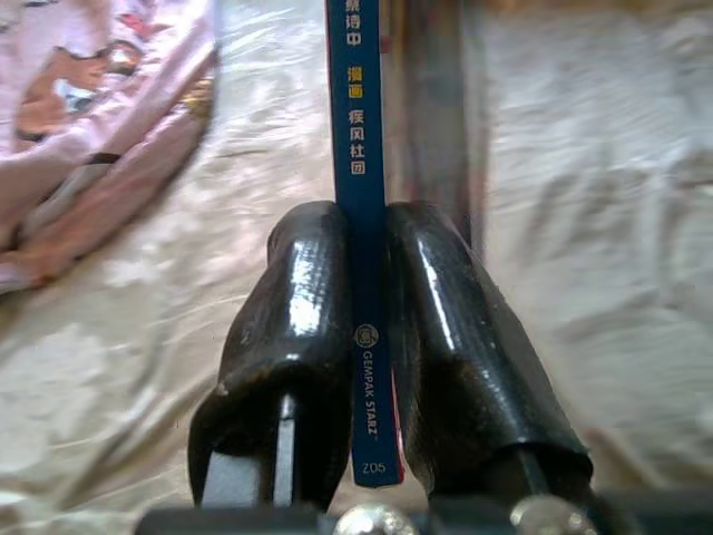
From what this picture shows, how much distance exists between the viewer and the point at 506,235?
0.40 metres

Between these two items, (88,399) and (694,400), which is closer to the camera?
(694,400)

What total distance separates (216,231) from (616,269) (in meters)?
0.37

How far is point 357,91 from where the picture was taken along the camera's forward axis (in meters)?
0.08

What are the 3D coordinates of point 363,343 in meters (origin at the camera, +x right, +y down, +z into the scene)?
(0.002, 0.017, 0.094)

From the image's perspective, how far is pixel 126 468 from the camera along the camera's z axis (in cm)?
33.3

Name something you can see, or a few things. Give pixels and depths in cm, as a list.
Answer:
- book (354, 223): 8.6 cm

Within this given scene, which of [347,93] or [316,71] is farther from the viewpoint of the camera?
[316,71]

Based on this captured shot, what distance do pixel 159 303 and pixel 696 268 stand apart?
467 mm

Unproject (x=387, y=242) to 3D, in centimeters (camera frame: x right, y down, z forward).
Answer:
(0.6, -0.4, 8.3)

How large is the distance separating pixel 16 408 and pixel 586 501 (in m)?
0.44

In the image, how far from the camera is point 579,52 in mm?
523

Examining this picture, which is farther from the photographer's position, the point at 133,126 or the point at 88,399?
the point at 133,126

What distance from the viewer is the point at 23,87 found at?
0.58 meters

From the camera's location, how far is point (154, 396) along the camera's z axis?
1.175 ft

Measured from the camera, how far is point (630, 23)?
0.54 metres

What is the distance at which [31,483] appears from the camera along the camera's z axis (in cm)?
32.9

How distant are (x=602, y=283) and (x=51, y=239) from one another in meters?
0.51
